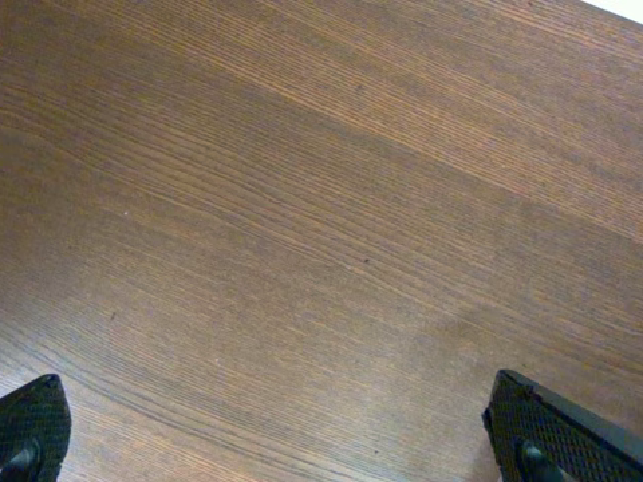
Comparing the surface at (555, 458) and the surface at (77, 264), the more distant object is the surface at (77, 264).
The range from the camera to the surface at (283, 283) is thirty-three centimetres.
From where the picture was taken, the surface at (146, 307) is about thirty-three centimetres away.
Along the camera's viewing axis, the surface at (557, 387) is thirty-five centimetres out.
Measured point to point, the surface at (555, 458) and the surface at (77, 264) are thirty-four centimetres apart.
In this image, the depth of the surface at (200, 204) is roughly thirty-three centimetres.
